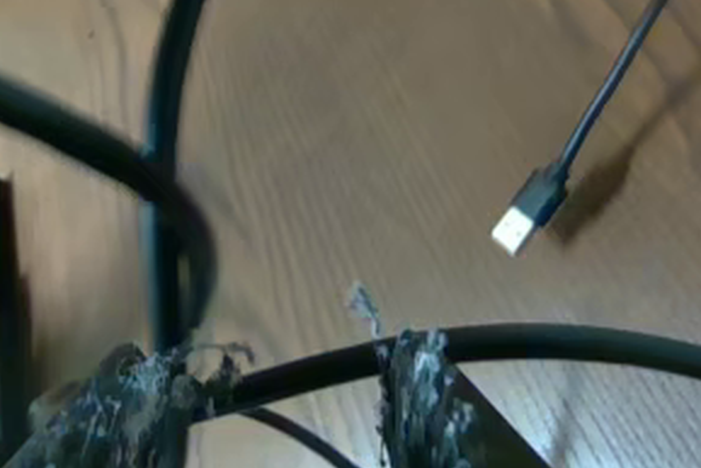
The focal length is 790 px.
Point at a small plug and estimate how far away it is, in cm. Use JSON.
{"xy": [537, 202], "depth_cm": 29.0}
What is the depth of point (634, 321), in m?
0.262
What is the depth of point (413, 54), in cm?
37.9
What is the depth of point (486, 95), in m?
0.340
